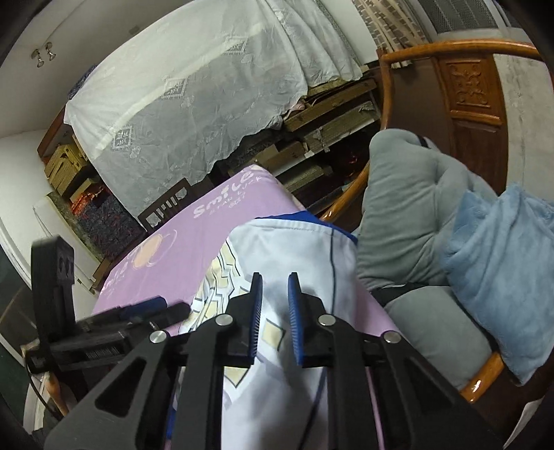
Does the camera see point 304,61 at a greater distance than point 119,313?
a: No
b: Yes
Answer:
b: Yes
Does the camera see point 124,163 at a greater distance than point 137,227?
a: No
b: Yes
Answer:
a: No
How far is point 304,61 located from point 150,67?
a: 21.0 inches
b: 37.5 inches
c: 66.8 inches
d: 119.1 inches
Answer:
b: 37.5 inches
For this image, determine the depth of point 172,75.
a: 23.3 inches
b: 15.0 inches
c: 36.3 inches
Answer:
c: 36.3 inches
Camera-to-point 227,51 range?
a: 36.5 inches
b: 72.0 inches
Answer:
a: 36.5 inches
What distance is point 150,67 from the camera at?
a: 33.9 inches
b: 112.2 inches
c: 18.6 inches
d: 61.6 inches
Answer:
a: 33.9 inches
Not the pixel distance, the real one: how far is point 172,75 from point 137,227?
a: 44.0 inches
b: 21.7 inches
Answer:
a: 44.0 inches
